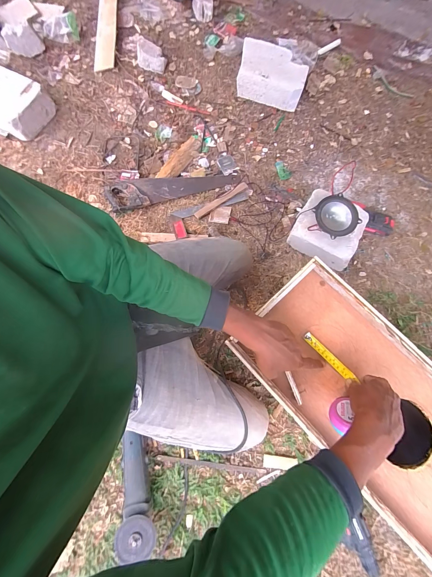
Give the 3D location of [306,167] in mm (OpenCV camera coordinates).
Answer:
(362, -482, 948)

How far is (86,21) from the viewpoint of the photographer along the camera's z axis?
1066 mm

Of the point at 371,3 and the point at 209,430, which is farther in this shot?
the point at 371,3

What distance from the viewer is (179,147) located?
978 millimetres

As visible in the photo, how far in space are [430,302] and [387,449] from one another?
2.190 ft

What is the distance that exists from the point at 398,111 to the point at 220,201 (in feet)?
2.805

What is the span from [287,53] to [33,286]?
122.8 centimetres

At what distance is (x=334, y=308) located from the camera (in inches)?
21.29

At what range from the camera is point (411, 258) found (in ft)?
2.750

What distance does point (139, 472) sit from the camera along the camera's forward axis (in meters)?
0.702

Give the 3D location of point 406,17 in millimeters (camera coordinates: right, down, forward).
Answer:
(830, -1175, 970)

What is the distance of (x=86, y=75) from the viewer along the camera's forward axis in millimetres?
1031

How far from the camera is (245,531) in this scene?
275 millimetres

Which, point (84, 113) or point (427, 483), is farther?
point (84, 113)

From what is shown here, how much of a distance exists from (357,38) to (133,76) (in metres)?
1.013

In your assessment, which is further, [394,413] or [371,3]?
[371,3]

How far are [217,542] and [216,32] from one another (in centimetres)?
161.8

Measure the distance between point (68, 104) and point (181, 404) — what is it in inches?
47.75

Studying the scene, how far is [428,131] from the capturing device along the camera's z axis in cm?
94.0

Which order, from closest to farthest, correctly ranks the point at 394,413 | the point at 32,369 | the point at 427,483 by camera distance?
1. the point at 32,369
2. the point at 394,413
3. the point at 427,483

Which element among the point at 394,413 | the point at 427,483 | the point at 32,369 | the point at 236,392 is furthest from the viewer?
the point at 236,392

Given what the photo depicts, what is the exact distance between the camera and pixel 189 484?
2.437 ft

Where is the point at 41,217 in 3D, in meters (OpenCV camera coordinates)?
(-0.176, -0.073, 0.259)
